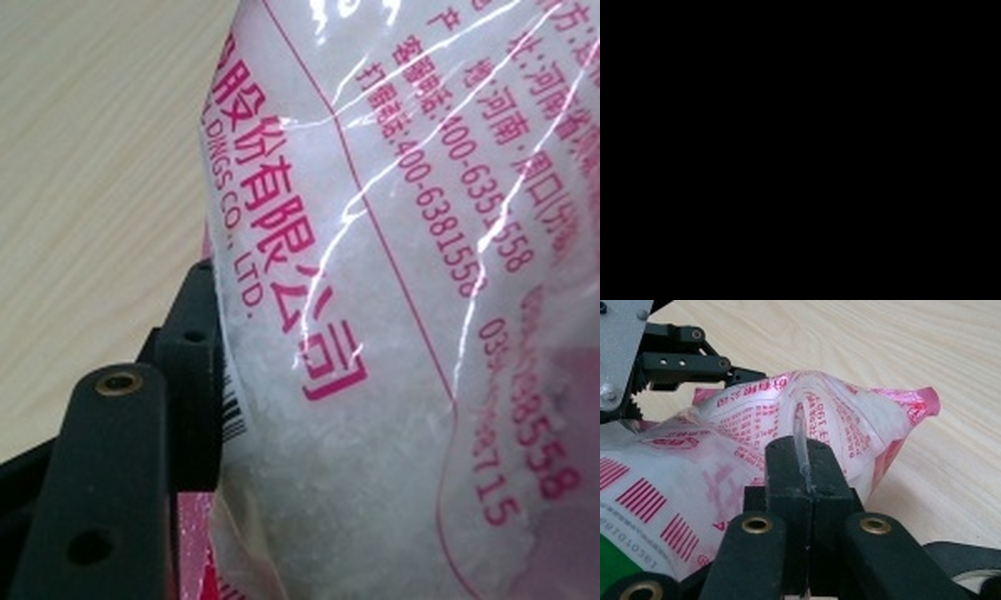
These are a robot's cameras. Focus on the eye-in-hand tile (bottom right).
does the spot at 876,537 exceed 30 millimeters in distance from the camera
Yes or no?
Yes.

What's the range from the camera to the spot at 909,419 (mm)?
199 millimeters.

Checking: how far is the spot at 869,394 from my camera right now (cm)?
19.4 centimeters.

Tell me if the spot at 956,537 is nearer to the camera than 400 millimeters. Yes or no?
Yes.

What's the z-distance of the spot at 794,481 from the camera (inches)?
3.4 inches.

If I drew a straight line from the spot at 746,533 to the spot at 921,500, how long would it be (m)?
0.210 meters.

